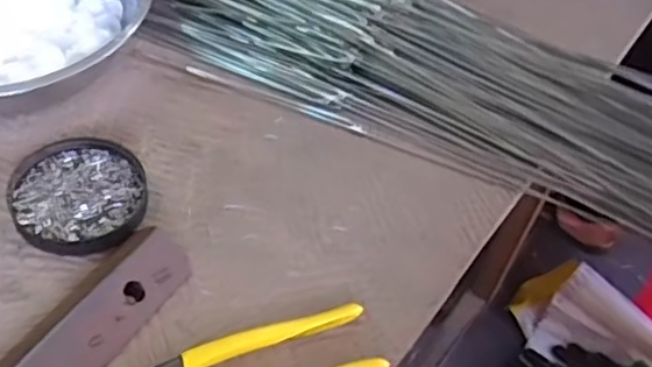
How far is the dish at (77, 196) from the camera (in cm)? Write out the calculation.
Edge pixels: (6, 196), (148, 196)
Real size ≈ 9.3 cm
Size in pixels = 148 - 6 = 142 px
Focal length ≈ 710 px
Distance from the camera = focal length · real size / size in pixels = 710 · 9.3 / 142 = 46.5 cm
